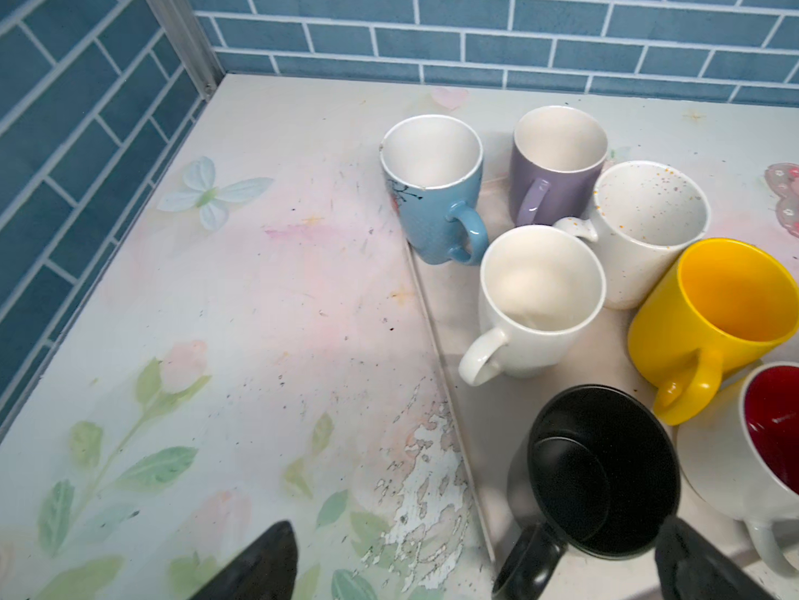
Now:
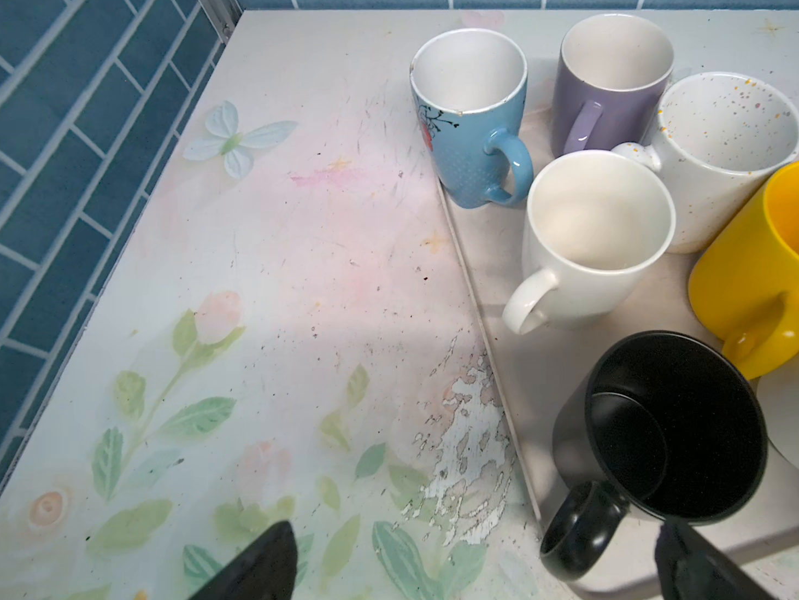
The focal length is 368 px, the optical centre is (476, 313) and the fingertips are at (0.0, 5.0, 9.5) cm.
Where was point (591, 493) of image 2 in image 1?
[535, 534]
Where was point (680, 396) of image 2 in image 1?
[616, 441]
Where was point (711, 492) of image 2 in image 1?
[639, 531]
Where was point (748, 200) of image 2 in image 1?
[668, 269]
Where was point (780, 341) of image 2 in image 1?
[697, 391]
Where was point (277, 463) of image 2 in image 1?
[237, 513]
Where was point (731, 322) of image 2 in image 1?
[662, 373]
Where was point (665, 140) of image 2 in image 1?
[600, 217]
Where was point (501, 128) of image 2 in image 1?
[460, 201]
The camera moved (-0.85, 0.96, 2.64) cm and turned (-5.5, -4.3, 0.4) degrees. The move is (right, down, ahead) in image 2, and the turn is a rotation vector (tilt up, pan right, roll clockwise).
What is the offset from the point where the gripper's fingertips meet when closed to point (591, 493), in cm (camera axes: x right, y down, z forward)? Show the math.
In image 1: (535, 534)
Lens distortion: small
Corrected for the turn = (535, 534) rotated by (5.5, 4.3, -0.4) degrees = (561, 491)
Parallax in x = 561 - 591 = -30 px
Pixels from centre = 561 - 476 = 85 px
Depth = (focal length · move right - pixels from centre · move ahead) / parallax = (368 · (-0.85) - 85 · 2.64) / (-30) = (-312.8 - 224.4) / (-30) = -537.2 / (-30) = 17.9 cm
Right of the camera ≈ 5.6 cm
Down from the camera ≈ 8.2 cm
From the fingertips = (right, down, depth) - fingertips = (5.6, 8.2, 17.9) - (0.0, 5.0, 9.5) = (5.6, 3.2, 8.4) cm
If I closed now, would that point be between the fingertips? no
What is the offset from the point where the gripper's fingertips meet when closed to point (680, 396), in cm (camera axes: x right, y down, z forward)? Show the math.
In image 1: (616, 441)
Lens distortion: small
Corrected for the turn = (616, 441) rotated by (5.5, 4.3, -0.4) degrees = (645, 405)
Parallax in x = 645 - 680 = -35 px
Pixels from centre = 645 - 476 = 169 px
Depth = (focal length · move right - pixels from centre · move ahead) / parallax = (368 · (-0.85) - 169 · 2.64) / (-35) = (-312.8 - 446.16) / (-35) = -758.96 / (-35) = 21.7 cm
Right of the camera ≈ 12.0 cm
Down from the camera ≈ 4.6 cm
From the fingertips = (right, down, depth) - fingertips = (12.0, 4.6, 21.7) - (0.0, 5.0, 9.5) = (12.0, -0.4, 12.2) cm
If I closed now, would that point be between the fingertips? no
